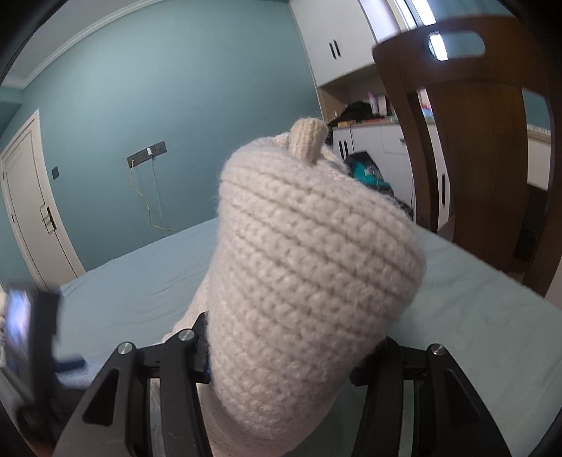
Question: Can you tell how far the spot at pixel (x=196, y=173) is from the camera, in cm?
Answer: 152.0 cm

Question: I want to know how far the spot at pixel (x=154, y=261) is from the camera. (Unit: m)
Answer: 0.464 m

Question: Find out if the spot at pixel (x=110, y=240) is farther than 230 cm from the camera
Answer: No

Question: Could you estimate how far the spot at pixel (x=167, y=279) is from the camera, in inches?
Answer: 14.8 in

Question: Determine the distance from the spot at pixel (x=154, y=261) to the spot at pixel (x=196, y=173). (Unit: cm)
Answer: 126.3 cm

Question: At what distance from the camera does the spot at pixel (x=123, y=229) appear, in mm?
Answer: 1418 mm

